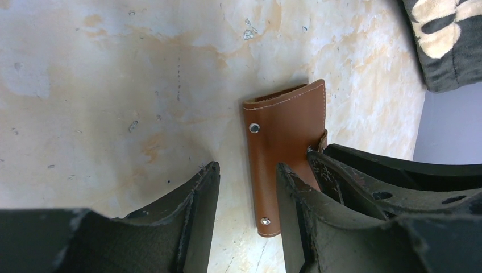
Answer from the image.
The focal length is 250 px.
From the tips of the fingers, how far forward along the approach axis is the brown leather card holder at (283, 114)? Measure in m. roughly 0.035 m
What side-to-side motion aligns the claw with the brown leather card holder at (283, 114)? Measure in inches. 1.0 in to the right
